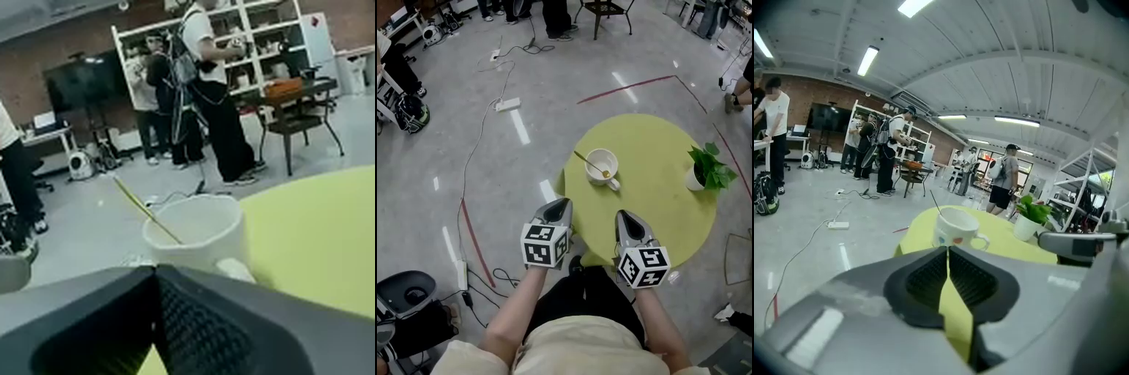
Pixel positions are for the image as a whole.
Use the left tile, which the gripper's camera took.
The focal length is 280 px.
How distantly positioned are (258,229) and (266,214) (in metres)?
0.04

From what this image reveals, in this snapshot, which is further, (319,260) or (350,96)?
(350,96)

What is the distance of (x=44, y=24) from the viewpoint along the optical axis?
3.56 m

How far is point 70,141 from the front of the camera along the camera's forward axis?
4085 millimetres

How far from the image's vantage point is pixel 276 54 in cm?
374.7

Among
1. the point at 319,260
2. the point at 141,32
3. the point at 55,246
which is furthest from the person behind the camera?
the point at 141,32

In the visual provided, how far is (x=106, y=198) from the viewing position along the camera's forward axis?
269.5cm

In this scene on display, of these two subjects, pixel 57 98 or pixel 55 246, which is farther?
pixel 57 98

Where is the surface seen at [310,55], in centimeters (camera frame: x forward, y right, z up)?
(383.9, 196.3, 196.8)

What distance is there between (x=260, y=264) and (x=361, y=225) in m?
0.13

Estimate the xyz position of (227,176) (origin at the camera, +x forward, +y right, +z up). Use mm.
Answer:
(2395, 348, 90)

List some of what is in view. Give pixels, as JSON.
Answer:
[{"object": "cup", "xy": [192, 233]}]

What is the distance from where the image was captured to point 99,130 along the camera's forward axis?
4269 millimetres

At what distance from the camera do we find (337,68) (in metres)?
4.09

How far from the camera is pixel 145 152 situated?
12.086 ft

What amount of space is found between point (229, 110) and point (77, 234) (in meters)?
1.55

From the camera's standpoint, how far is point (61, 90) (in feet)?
12.84

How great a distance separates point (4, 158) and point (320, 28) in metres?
4.70
